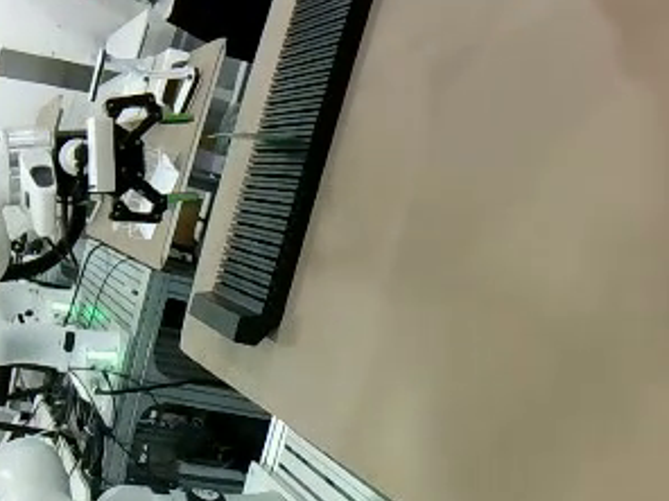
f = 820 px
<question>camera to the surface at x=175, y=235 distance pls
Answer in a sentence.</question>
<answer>The camera is separated from the surface at x=175, y=235 by 2057 millimeters.</answer>
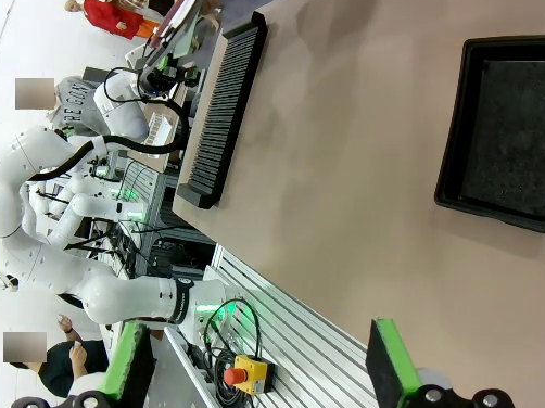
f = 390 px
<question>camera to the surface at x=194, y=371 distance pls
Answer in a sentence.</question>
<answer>The camera is separated from the surface at x=194, y=371 by 1066 millimeters.</answer>
